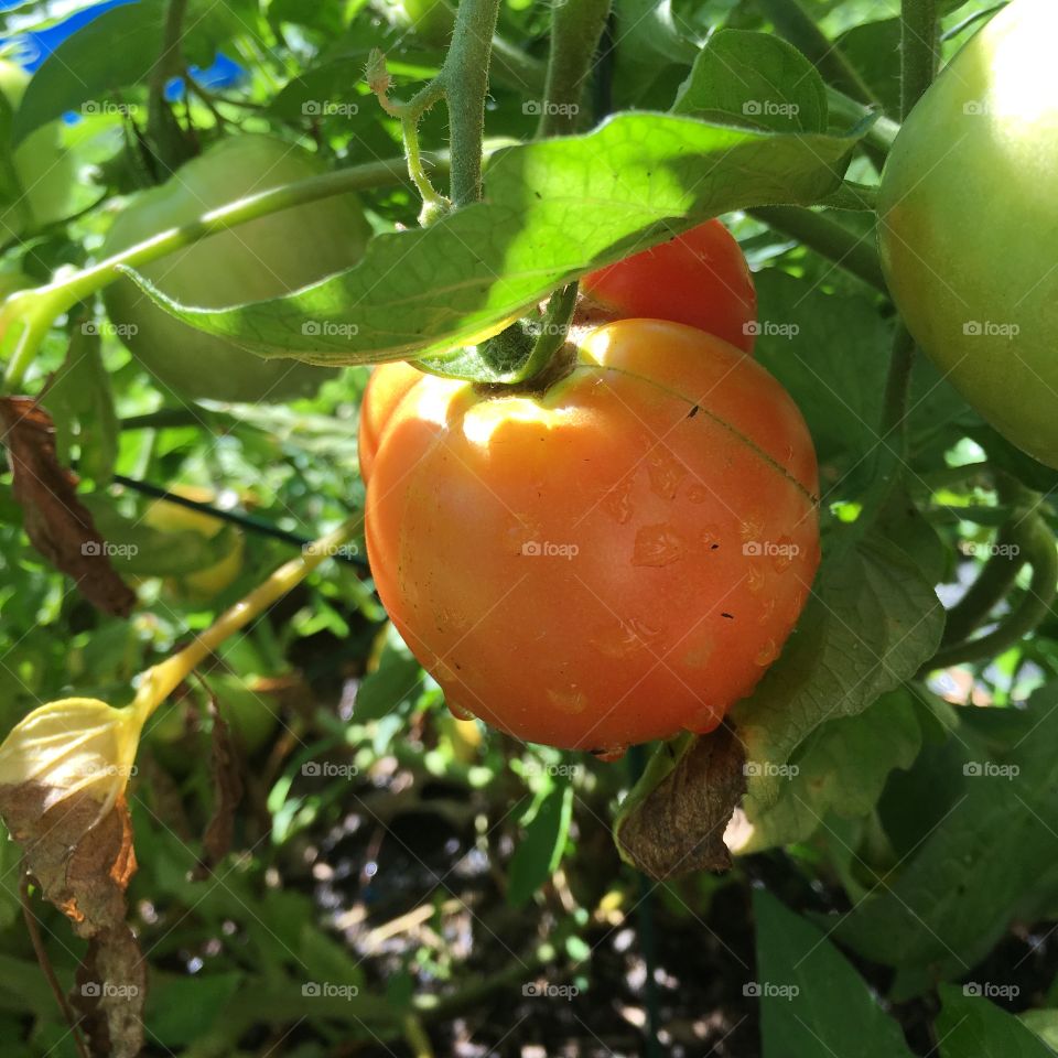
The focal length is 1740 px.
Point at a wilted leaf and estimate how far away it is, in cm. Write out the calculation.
Position in the image: (683, 806)
Endpoints: (644, 872), (729, 727)
Apparent size = √((729 − 644)² + (872 − 727)²) = 168 px
Physical size ≈ 3.3 cm
Depth = focal length × physical size ÷ apparent size = 1740 × 3.3 ÷ 168 = 34.2 cm
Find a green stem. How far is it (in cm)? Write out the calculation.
Position in the image: (827, 240)
Endpoints: (760, 206), (887, 288)
Apparent size = √((887 − 760)² + (288 − 206)²) = 151 px
Physical size ≈ 3.4 cm
Depth = focal length × physical size ÷ apparent size = 1740 × 3.4 ÷ 151 = 39.2 cm
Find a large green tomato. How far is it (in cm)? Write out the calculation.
Position in the image: (231, 268)
Endpoints: (170, 385), (295, 147)
Apparent size = √((295 − 170)² + (385 − 147)²) = 269 px
Physical size ≈ 6.8 cm
Depth = focal length × physical size ÷ apparent size = 1740 × 6.8 ÷ 269 = 44.0 cm
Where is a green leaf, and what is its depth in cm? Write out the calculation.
Position in the image: (529, 235)
Endpoints: (204, 328), (849, 136)
Apparent size = √((849 − 204)² + (328 − 136)²) = 673 px
Physical size ≈ 10.8 cm
Depth = focal length × physical size ÷ apparent size = 1740 × 10.8 ÷ 673 = 27.9 cm
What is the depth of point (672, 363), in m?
0.324
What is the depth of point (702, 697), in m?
0.323
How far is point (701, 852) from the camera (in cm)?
34.0
